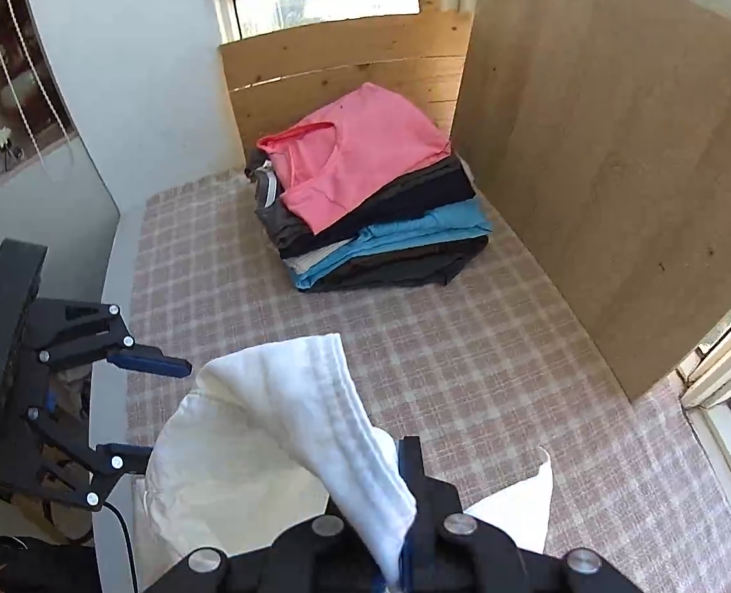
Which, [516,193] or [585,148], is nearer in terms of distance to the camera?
[585,148]

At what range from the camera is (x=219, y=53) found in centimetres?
57.8

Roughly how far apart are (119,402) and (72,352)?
29.0cm

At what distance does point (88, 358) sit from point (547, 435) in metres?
0.416

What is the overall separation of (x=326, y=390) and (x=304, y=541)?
35mm

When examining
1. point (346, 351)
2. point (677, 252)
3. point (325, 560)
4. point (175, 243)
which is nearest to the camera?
point (325, 560)

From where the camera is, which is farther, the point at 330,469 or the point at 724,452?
the point at 724,452

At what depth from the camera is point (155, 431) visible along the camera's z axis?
402mm

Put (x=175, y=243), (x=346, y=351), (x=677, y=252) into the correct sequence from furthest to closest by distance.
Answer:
(x=175, y=243)
(x=346, y=351)
(x=677, y=252)

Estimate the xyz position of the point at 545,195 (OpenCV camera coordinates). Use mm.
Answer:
(229, -136, 472)

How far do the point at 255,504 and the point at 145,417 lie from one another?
35.7cm

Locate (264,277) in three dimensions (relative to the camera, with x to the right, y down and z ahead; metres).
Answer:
(-0.137, -0.028, 0.534)

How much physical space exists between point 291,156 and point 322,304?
0.191 meters

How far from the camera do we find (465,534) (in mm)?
71

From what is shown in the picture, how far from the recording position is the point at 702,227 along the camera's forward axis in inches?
10.59

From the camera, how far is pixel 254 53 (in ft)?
1.849

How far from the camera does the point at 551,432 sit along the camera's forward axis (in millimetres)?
373

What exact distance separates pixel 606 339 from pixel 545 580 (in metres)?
0.440

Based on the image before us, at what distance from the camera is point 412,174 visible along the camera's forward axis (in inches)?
18.59

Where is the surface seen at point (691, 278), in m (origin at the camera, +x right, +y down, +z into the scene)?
(0.311, -0.027, 0.293)

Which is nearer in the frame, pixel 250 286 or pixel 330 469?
pixel 330 469

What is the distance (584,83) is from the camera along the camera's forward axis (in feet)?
1.151

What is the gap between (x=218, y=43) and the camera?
56.5 centimetres
